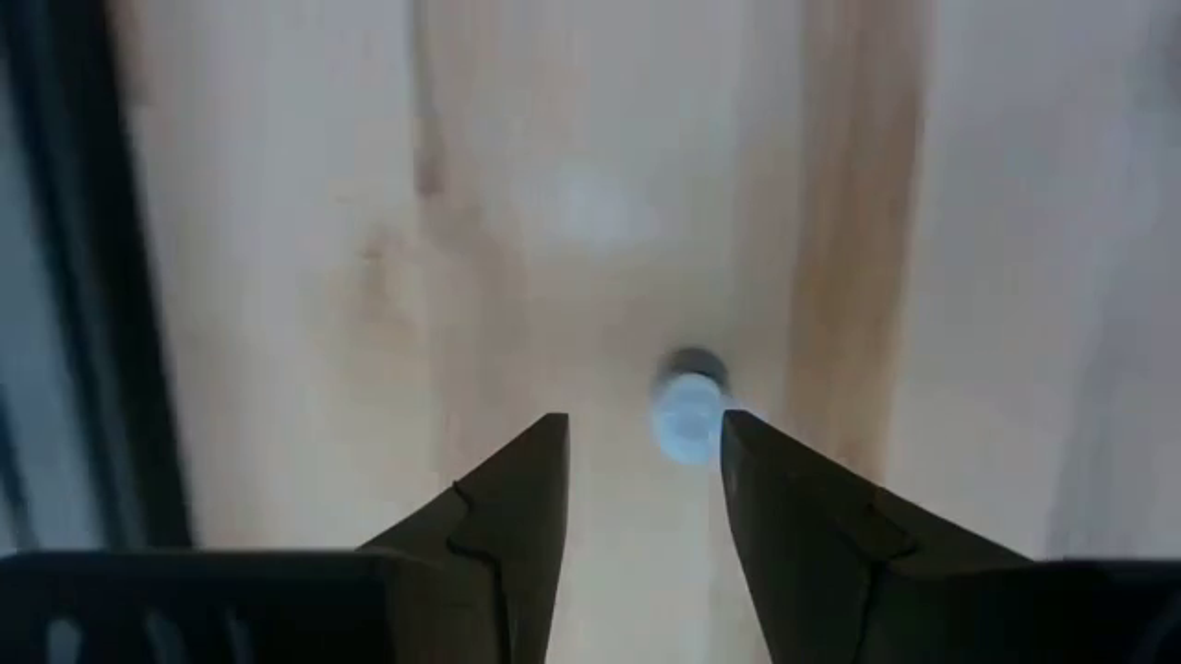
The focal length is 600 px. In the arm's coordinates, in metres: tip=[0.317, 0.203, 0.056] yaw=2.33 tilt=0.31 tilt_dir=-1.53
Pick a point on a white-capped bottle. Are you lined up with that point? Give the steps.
White-capped bottle: at (687, 410)
Going straight down, the gripper lands at: (665, 411)
Offset right in the picture ~ 0.005 m
Offset up in the picture ~ 0.001 m
Picture right, in the arm's axes = (cos(yaw), sin(yaw)) = (cos(2.33), sin(2.33)) = (-0.688, 0.725)
Picture up, in the arm's axes = (-sin(yaw), cos(yaw)) = (-0.725, -0.688)
Move = offset right * picture right + offset up * picture up = 0.005 * (-0.688, 0.725) + 0.001 * (-0.725, -0.688) = (-0.004, 0.003) m
New position = tip + move = (0.317, 0.203) + (-0.004, 0.003) = (0.313, 0.206) m
Length of the move = sqrt((-0.004)**2 + 0.003**2) = 0.005 m
Lined up (within 0.02 m)? 0.005 < 0.02, so yes
